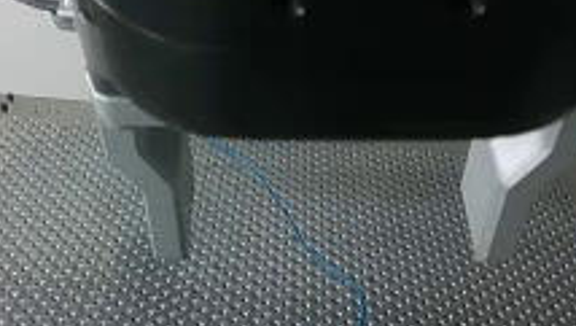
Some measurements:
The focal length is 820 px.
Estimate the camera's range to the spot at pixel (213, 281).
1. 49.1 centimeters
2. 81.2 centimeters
2. 81.2 centimeters
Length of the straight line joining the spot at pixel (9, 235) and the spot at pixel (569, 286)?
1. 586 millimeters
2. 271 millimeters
1. 586 millimeters
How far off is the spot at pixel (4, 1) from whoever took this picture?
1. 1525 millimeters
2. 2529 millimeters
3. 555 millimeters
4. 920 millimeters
1. 1525 millimeters
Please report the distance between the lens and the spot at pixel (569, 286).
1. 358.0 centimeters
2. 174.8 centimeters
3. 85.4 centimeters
3. 85.4 centimeters
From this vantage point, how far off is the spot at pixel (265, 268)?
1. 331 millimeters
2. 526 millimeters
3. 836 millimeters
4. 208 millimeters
3. 836 millimeters
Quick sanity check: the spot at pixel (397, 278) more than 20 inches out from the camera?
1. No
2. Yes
2. Yes
